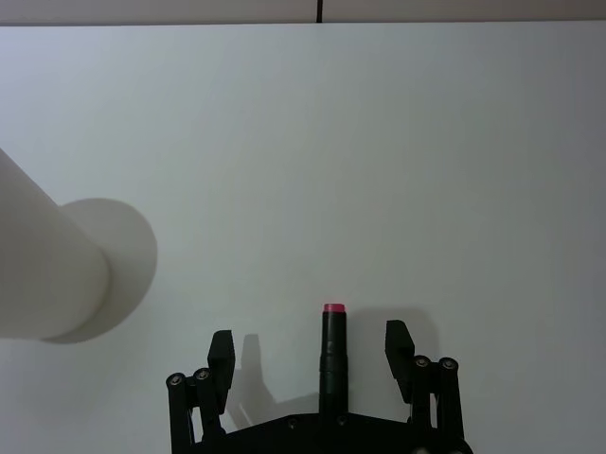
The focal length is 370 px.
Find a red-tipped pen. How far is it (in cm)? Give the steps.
Pixel: (332, 356)
Endpoints: (320, 362), (347, 362)
Apparent span = 347 - 320 = 27 px
True span: about 1.5 cm
Depth = focal length * true span / apparent span = 370 * 1.5 / 27 = 20.6 cm
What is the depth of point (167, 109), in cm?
28.6
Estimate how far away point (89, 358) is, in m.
0.219
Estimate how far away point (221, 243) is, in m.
0.245
